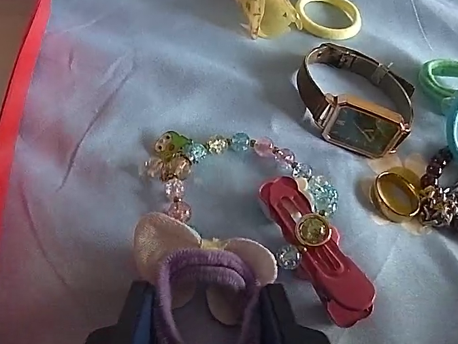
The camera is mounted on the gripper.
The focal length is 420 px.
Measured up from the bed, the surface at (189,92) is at 0.0 in.
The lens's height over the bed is 4.9 in.
